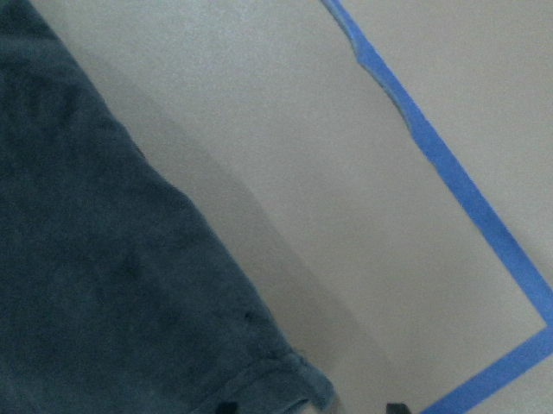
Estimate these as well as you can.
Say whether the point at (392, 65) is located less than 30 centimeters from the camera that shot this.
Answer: Yes.
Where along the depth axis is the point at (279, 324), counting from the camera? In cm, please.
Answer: Depth: 17.1 centimeters.
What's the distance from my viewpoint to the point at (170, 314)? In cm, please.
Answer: 16.2 centimeters, roughly.
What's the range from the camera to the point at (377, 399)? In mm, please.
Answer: Close to 166 millimeters.
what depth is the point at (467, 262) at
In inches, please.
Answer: Roughly 6.7 inches from the viewpoint.
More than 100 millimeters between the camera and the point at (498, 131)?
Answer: Yes.
